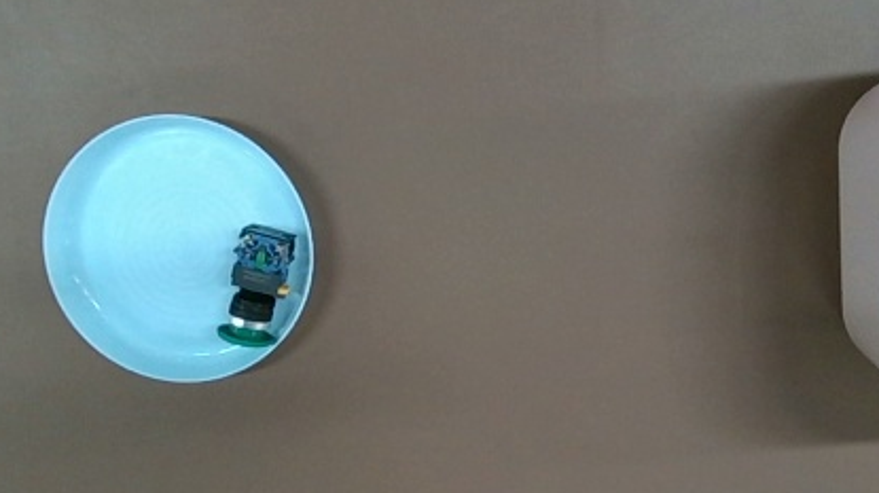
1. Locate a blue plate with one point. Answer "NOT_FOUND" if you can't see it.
column 119, row 250
